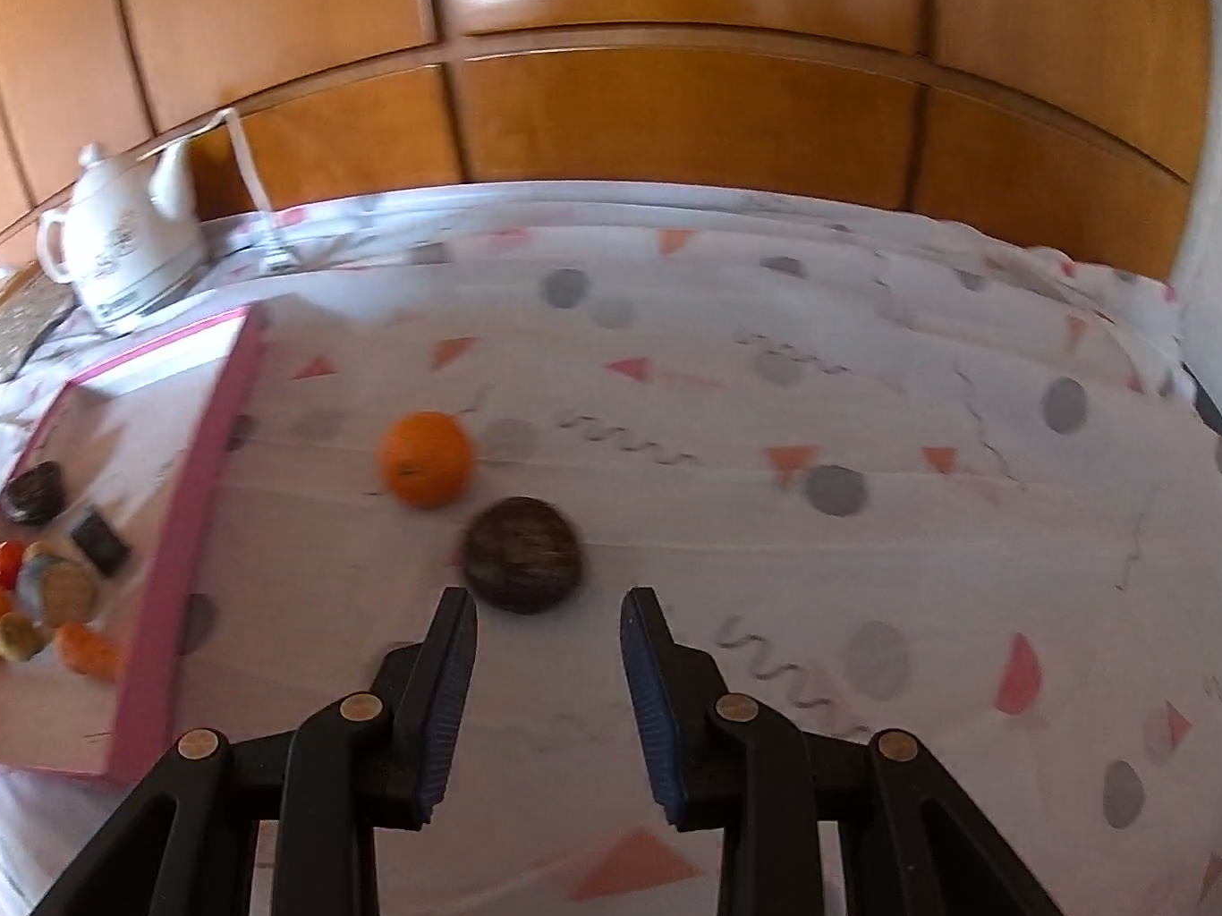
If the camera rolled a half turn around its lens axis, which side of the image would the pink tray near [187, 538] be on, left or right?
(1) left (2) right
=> 2
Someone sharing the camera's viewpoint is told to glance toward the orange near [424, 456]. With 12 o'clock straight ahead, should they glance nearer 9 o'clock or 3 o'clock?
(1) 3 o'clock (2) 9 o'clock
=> 2
